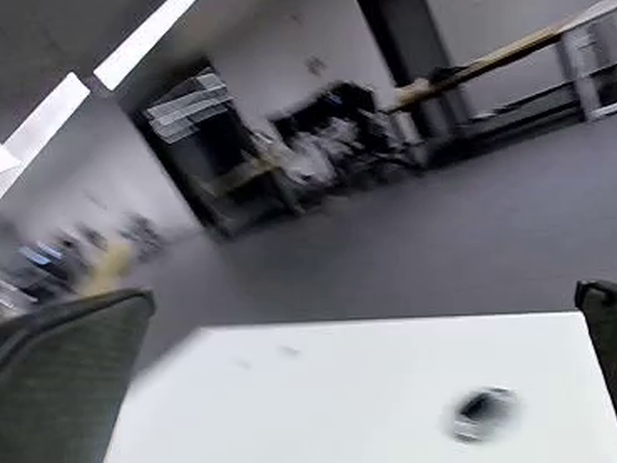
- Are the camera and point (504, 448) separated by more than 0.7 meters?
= nope
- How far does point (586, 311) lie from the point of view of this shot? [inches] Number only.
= 3.5
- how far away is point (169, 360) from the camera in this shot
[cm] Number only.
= 84.7
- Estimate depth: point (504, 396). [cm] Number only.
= 37.1
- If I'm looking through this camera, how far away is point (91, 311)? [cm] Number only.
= 8.4
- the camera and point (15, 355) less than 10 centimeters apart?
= yep
